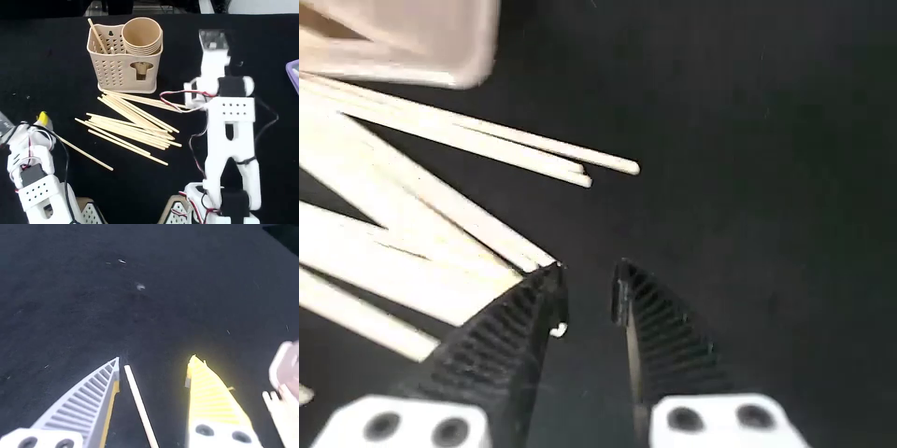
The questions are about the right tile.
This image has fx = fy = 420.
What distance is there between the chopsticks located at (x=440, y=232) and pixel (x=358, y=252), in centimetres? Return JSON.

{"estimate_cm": 5.0}

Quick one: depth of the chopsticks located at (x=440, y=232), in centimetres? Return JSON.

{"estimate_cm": 24.7}

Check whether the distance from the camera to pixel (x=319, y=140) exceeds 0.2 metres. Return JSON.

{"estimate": true}

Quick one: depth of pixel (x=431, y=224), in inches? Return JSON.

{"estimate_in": 9.7}

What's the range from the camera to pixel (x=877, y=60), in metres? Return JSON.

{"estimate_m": 0.225}

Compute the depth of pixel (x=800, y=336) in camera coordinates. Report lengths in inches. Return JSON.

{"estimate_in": 9.7}

